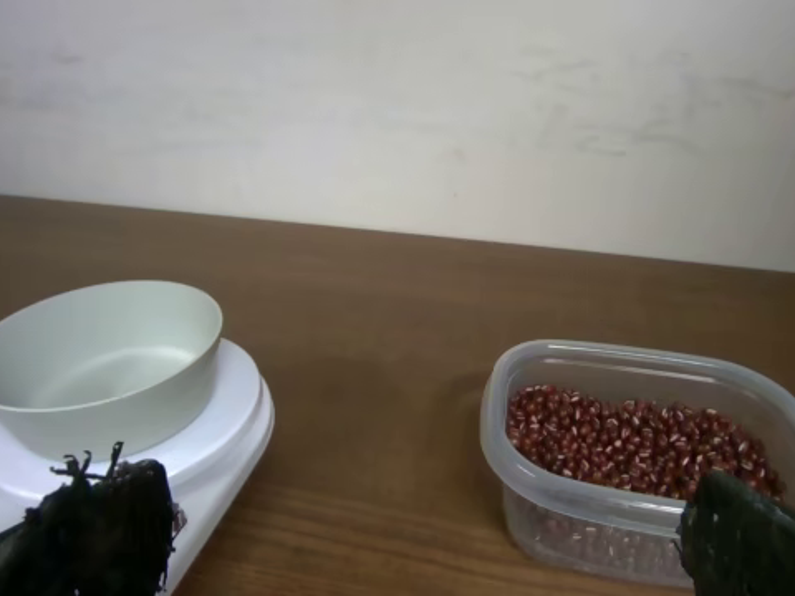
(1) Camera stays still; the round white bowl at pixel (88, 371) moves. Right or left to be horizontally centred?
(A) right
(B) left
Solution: A
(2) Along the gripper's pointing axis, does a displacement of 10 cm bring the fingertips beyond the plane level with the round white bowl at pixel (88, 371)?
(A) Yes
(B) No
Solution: B
